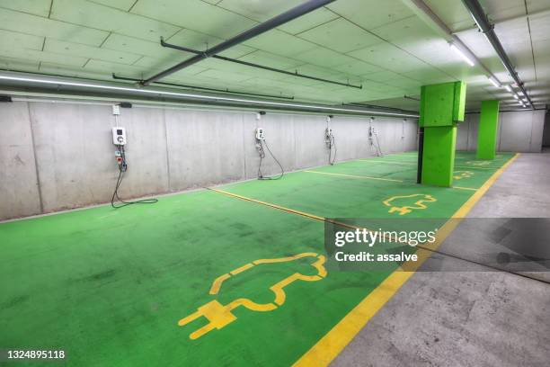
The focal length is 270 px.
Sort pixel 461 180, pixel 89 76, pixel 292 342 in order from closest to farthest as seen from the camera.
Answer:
pixel 292 342 → pixel 89 76 → pixel 461 180

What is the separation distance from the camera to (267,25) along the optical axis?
3.00 meters

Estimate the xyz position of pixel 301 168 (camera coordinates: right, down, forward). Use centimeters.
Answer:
(119, -66, 1190)

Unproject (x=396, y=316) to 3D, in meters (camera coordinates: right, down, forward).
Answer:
(1.04, 1.13, 2.26)

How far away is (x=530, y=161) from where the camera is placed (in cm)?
1218

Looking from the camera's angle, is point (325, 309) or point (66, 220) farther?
point (66, 220)

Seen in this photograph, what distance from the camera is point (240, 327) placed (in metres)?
2.19

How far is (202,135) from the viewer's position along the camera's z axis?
834 cm

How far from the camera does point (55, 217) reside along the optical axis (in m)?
5.68

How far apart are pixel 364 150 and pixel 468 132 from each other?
9481 mm

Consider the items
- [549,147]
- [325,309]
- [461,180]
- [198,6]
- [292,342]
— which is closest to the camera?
[292,342]

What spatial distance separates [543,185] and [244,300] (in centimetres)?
861

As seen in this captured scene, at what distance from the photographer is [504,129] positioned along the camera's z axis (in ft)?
59.0

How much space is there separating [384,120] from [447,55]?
44.3ft

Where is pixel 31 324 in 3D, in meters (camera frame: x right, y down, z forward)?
(-2.15, 1.24, 2.35)

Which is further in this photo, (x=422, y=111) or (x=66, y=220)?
(x=422, y=111)

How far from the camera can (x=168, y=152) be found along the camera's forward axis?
763cm

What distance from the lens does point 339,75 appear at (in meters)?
6.06

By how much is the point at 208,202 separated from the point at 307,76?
12.2ft

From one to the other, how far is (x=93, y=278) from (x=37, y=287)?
55 cm

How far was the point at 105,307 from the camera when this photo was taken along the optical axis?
257cm

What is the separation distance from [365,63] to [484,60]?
7.99 ft
